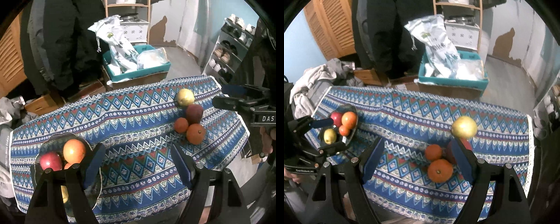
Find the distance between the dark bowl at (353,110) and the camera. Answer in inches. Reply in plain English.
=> About 14.7 in from the camera.
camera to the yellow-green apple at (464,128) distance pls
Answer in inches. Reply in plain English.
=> Maybe 10.1 in.
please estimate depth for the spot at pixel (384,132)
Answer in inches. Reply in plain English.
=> Looks like 12.7 in.
